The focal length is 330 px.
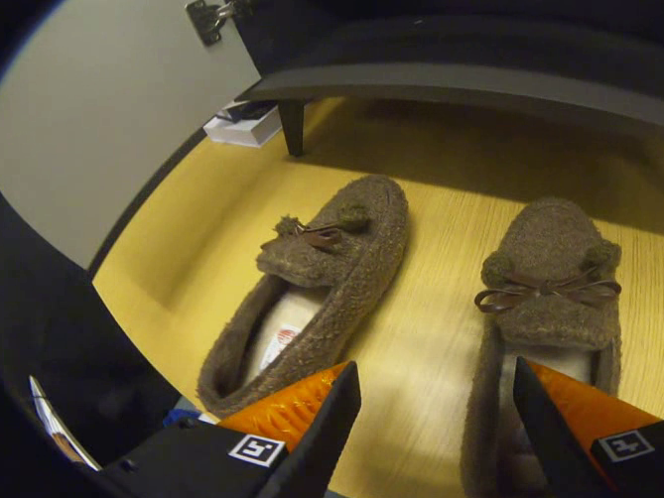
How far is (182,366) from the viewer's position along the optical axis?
0.26 m

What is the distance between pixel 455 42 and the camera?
20.0cm

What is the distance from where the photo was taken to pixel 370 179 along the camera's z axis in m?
0.23

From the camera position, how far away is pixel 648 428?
0.134 feet

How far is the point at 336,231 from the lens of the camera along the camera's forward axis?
199 millimetres

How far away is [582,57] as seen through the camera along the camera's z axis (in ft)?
0.46

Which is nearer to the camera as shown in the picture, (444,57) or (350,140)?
(444,57)

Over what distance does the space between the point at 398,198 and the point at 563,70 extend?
159 mm

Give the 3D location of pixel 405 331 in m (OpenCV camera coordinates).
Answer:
(0.047, 0.064, 0.202)

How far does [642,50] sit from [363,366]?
39.7 centimetres

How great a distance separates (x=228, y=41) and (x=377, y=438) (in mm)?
371

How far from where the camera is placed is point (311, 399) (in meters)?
0.12

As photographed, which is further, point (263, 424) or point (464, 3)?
point (464, 3)

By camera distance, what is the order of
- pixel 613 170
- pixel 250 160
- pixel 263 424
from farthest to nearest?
pixel 250 160 → pixel 613 170 → pixel 263 424

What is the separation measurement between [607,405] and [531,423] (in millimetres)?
33

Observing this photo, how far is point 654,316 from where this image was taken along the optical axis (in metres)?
0.13

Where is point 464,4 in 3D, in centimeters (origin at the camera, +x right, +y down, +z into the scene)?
(12.6, -34.0, 25.1)
